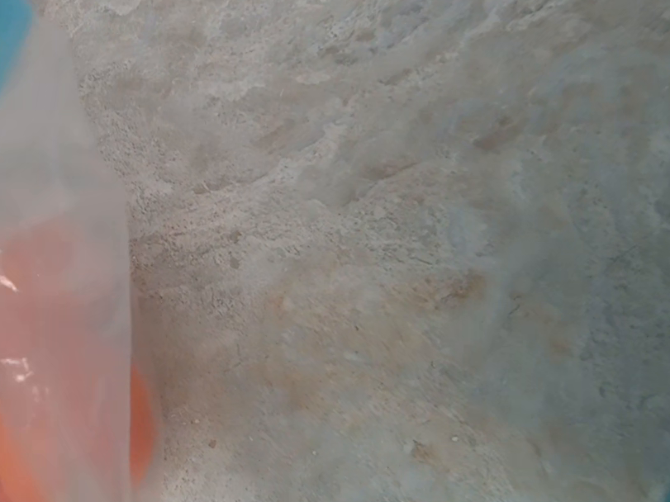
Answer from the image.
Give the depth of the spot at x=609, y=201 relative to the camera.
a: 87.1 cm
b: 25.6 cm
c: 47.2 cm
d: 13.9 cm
b
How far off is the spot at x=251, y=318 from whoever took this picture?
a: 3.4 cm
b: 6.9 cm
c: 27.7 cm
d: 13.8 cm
c
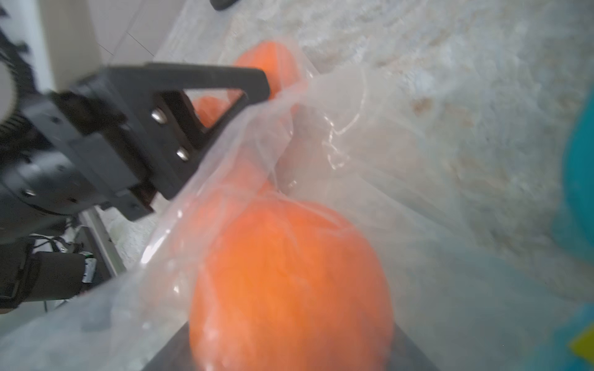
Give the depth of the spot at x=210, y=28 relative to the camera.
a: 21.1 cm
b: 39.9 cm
b
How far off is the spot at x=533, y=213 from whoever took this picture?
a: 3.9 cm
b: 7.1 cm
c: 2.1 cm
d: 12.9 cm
d
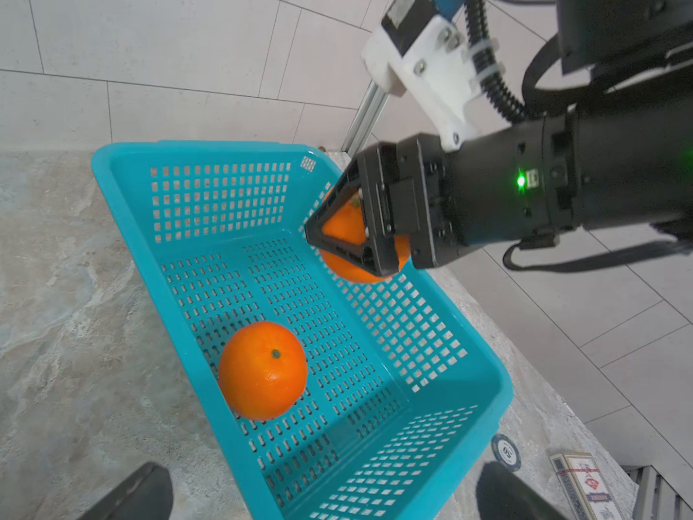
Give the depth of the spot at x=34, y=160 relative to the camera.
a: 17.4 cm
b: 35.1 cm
b
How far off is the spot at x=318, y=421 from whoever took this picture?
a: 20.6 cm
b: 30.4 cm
b
